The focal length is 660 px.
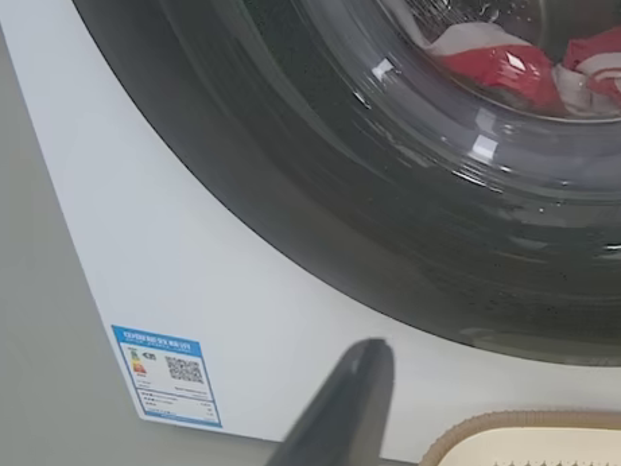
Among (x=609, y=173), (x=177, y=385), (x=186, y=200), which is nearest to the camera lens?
(x=609, y=173)

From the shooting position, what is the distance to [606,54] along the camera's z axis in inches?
15.46

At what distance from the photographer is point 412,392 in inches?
19.71

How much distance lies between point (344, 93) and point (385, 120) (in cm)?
2.7

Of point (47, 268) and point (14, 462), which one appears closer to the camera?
point (14, 462)

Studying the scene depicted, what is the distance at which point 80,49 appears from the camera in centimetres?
41.3

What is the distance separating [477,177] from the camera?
36.8 centimetres

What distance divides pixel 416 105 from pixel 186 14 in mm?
126

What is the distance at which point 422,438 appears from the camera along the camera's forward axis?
1.749 feet

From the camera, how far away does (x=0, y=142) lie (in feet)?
3.232

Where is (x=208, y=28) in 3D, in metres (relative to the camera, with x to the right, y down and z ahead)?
(-0.046, -0.098, 0.345)

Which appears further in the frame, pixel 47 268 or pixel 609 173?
pixel 47 268

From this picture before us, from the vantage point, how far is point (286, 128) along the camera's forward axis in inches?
14.13

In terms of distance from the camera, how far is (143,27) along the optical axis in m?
0.349

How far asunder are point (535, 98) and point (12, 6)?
0.296m

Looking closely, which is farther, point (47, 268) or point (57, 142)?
point (47, 268)

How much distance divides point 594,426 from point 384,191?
0.240 metres

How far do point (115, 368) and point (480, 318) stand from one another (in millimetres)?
433

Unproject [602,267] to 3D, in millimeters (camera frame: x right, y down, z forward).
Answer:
(156, 19, 333)

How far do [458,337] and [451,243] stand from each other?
69 mm

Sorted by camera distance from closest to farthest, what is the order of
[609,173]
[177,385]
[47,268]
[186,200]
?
1. [609,173]
2. [186,200]
3. [177,385]
4. [47,268]

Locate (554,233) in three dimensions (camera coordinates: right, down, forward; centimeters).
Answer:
(13.0, 0.0, 34.0)

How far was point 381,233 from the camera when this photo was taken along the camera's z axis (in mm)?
369
